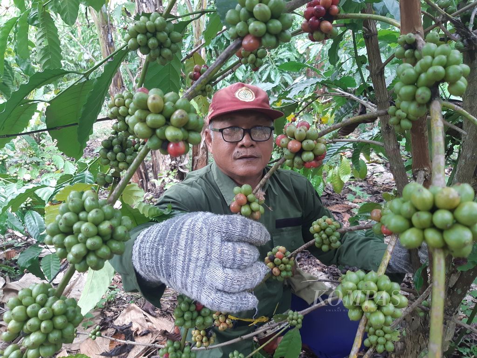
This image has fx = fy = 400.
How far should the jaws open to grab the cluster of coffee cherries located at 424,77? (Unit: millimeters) Approximately 77 mm.
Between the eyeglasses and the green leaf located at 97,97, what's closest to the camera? The green leaf.
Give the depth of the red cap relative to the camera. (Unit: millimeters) Approximately 863 mm.
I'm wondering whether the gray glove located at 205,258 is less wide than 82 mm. No.
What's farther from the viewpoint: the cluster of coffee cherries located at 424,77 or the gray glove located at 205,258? The gray glove.
